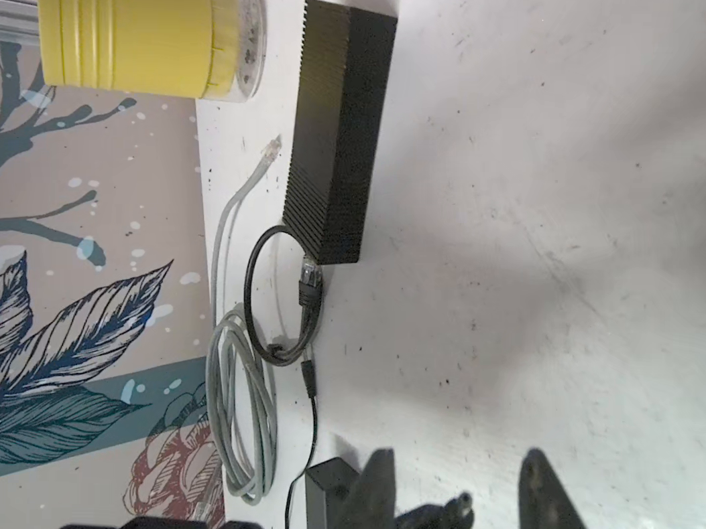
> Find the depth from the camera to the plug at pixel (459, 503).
11.6 cm
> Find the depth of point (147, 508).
73.0 cm
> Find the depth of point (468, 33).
18.6 cm
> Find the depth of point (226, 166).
59.3 cm
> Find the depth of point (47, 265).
70.9 cm
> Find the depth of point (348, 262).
29.3 cm
